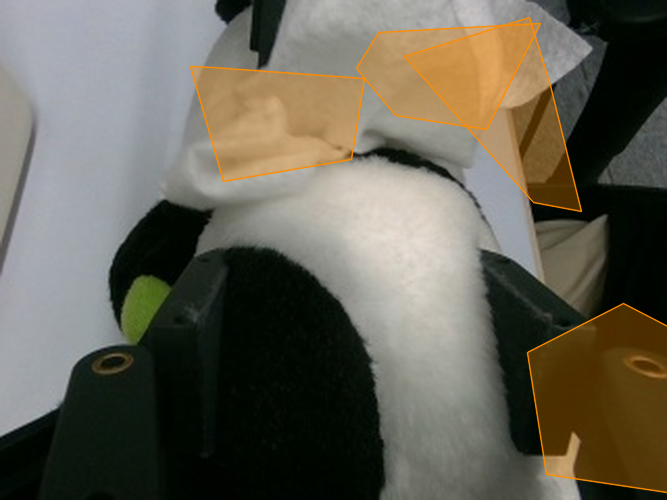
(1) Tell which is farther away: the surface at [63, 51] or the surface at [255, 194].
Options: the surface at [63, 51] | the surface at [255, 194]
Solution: the surface at [63, 51]
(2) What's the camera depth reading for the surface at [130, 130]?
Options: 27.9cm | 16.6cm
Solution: 27.9cm
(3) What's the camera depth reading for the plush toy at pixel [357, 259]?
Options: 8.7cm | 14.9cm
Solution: 8.7cm
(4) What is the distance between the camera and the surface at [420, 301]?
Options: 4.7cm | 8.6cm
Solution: 8.6cm
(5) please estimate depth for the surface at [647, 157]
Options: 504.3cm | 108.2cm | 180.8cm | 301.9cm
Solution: 108.2cm
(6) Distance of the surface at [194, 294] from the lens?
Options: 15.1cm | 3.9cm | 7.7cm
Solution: 7.7cm
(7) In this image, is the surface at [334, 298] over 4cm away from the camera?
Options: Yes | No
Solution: Yes
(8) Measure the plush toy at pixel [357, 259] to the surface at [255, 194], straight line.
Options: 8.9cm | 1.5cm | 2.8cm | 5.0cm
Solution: 2.8cm
